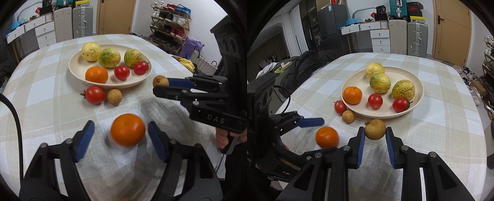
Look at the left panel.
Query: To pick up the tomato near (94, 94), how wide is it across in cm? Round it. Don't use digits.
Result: three centimetres
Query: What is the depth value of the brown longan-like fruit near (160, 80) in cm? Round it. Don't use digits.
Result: thirteen centimetres
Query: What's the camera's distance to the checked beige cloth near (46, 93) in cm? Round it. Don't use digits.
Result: fifteen centimetres
